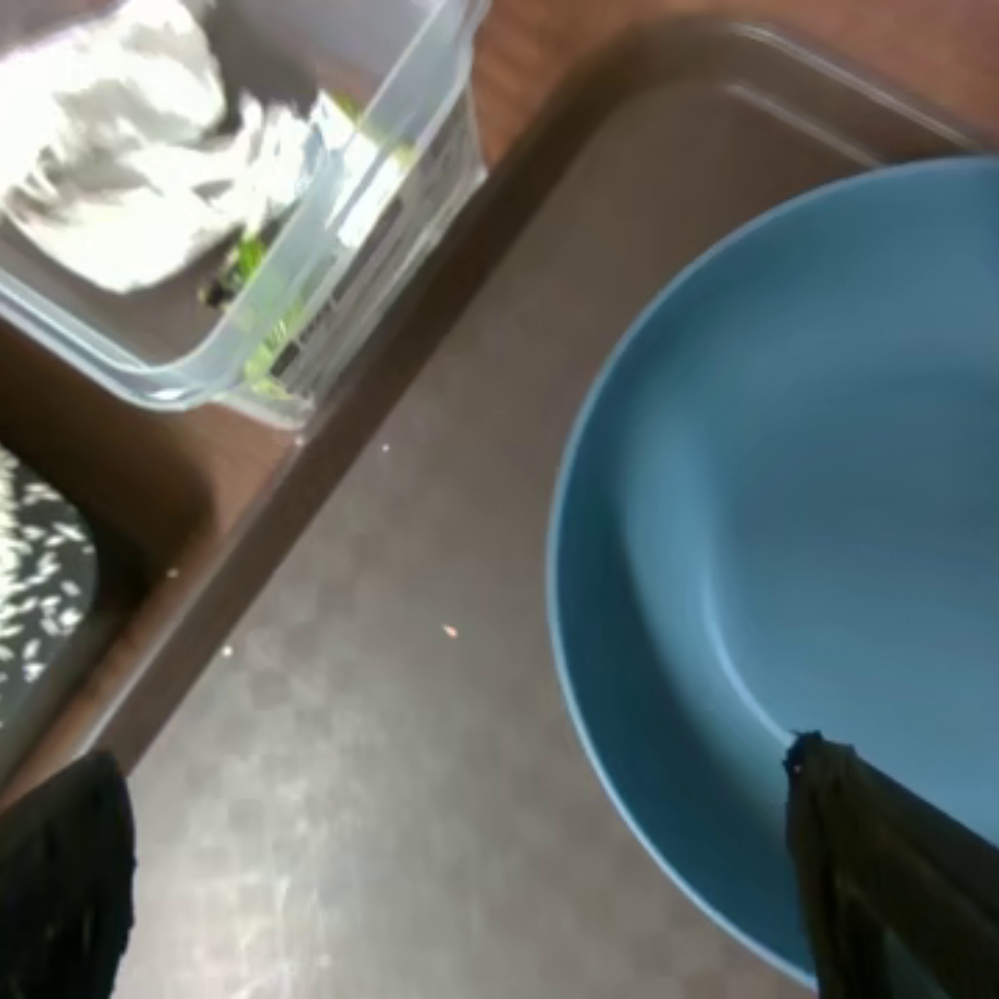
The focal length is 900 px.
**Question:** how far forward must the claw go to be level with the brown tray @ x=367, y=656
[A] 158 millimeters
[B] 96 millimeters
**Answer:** [A]

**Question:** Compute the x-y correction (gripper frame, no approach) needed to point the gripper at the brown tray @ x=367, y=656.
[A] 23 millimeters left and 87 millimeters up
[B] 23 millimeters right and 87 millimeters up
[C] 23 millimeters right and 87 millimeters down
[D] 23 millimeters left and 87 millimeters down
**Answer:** [D]

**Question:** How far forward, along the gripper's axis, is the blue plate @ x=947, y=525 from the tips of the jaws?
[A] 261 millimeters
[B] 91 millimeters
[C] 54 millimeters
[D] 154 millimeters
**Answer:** [D]

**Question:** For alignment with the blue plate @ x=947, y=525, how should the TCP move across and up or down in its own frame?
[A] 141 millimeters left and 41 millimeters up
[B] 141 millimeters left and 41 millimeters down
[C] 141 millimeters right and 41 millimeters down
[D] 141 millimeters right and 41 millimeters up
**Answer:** [C]

